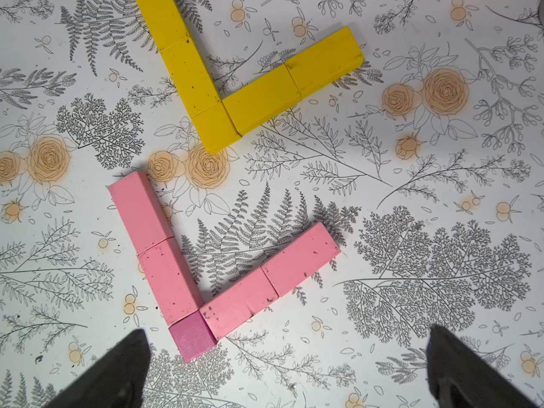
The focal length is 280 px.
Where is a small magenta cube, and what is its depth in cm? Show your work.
Pixel: (193, 339)
Edges: (177, 345), (208, 327)
Apparent span = √((208 - 177)² + (345 - 327)²) = 36 px
True span ≈ 3.0 cm
Depth = focal length × true span / apparent span = 280 × 3.0 / 36 = 23.3 cm
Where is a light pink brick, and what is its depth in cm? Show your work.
Pixel: (137, 205)
Edges: (124, 177), (155, 244)
Apparent span = √((155 - 124)² + (244 - 177)²) = 74 px
True span ≈ 6.0 cm
Depth = focal length × true span / apparent span = 280 × 6.0 / 74 = 22.7 cm
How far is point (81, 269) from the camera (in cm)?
25.3
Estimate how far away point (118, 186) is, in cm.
24.1
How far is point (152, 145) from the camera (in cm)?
25.6
